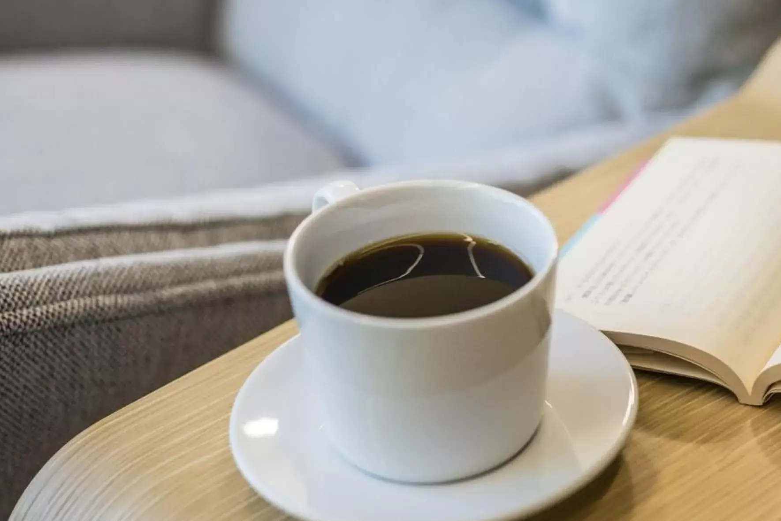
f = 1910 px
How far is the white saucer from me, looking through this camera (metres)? 0.631 meters
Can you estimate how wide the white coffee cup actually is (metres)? 0.081 meters
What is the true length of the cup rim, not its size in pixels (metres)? 0.088 meters
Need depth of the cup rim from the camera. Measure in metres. 0.636 meters
